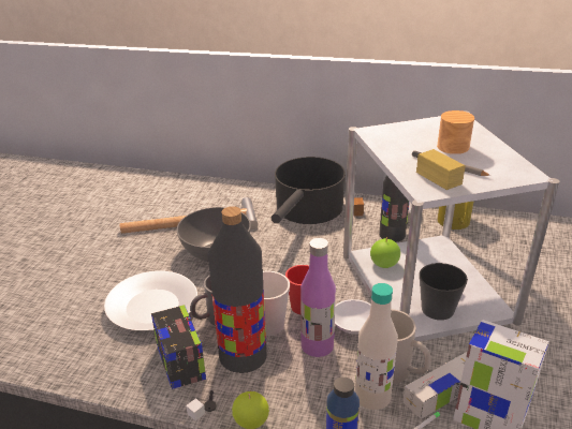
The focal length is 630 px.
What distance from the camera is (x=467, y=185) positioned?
3.406ft

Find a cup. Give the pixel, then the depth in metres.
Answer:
(443, 280), 1.221 metres

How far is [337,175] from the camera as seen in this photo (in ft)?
5.181

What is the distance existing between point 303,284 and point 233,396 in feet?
0.740

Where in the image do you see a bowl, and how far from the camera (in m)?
[351,315], 1.219 m

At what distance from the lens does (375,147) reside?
1163mm

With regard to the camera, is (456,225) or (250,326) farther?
(456,225)

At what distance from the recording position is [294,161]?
5.230 feet

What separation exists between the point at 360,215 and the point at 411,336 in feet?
1.780

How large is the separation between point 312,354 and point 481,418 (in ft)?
0.999

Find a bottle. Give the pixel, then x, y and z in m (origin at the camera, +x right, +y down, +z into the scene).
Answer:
[377, 352], at (0.139, 0.211, 0.957)

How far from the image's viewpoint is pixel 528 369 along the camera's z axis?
0.886 metres

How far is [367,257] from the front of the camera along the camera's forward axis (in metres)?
1.366

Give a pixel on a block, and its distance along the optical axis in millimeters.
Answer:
[195, 409], 1003 millimeters

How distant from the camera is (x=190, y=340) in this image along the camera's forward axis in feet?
3.445

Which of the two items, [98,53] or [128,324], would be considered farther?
[98,53]

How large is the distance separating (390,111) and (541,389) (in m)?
0.757

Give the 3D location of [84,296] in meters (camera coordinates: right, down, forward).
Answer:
(-0.424, 0.172, 1.289)

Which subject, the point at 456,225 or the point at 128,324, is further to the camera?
the point at 456,225

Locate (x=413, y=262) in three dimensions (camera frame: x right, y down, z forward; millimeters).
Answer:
(210, 79, 1045)

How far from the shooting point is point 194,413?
39.32 inches
